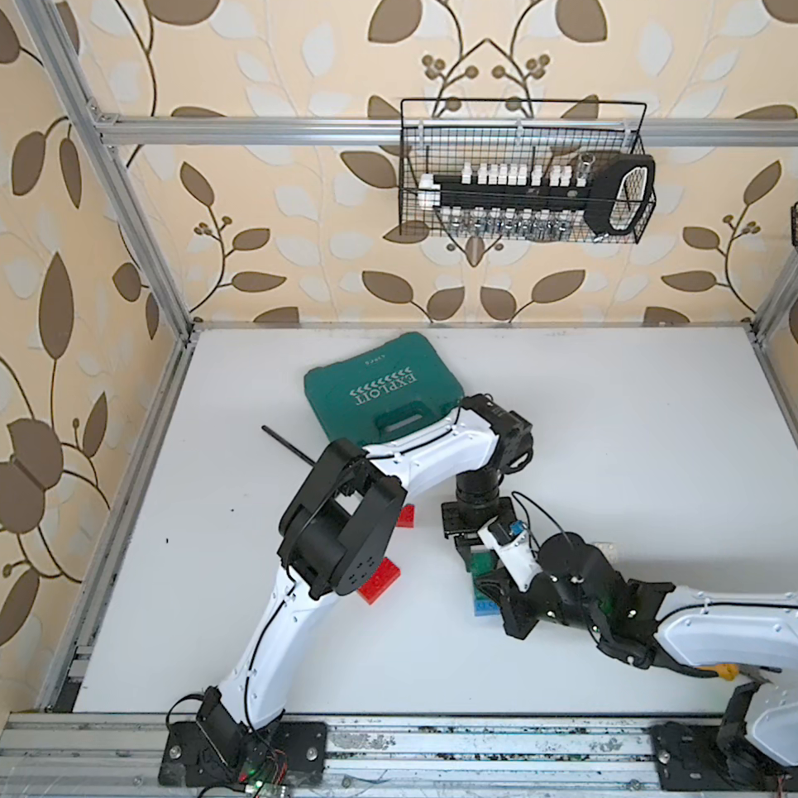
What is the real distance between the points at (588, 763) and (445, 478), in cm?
42.1
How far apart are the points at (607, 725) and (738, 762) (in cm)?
17.0
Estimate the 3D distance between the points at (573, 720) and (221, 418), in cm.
75.6
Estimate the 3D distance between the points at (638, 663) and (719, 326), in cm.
81.7
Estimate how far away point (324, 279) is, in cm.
117.9
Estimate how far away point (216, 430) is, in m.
1.078
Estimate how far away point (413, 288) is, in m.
1.198
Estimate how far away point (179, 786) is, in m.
0.731
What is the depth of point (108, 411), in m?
1.018
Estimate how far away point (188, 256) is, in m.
1.143
